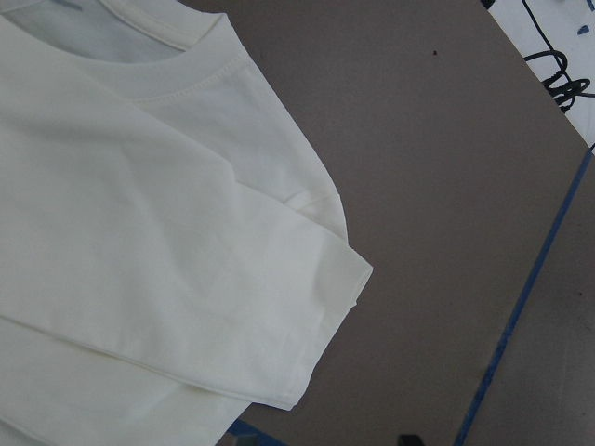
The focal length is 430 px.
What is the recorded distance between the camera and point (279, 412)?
0.289 meters

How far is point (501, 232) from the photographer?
38.9 centimetres

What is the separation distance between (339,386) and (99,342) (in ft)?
0.547

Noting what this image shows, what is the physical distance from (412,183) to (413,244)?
4.9cm

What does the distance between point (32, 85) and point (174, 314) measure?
14.4 cm

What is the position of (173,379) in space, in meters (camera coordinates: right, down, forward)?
(-0.071, 0.089, 0.247)

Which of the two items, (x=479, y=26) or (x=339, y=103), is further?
(x=479, y=26)

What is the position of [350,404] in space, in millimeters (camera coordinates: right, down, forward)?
(38, 131, 314)

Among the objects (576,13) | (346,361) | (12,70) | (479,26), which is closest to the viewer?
(12,70)

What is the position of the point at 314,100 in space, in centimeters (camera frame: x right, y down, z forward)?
(1.2, -8.8, 30.6)

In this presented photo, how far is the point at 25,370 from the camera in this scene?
0.703 feet

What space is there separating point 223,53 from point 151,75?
0.049 meters

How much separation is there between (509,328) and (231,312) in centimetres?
26.7

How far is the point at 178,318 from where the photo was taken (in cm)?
25.0

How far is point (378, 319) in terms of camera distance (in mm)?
327

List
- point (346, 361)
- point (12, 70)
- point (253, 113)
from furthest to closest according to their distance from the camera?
point (346, 361) > point (253, 113) > point (12, 70)

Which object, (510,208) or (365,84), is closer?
(365,84)

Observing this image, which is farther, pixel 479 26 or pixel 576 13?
pixel 576 13

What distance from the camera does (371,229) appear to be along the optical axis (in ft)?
1.070

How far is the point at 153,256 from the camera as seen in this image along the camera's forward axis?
24.5 centimetres

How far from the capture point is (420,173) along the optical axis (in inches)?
13.72

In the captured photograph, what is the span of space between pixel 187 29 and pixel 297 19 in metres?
0.080

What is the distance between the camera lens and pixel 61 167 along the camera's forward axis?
0.743 feet
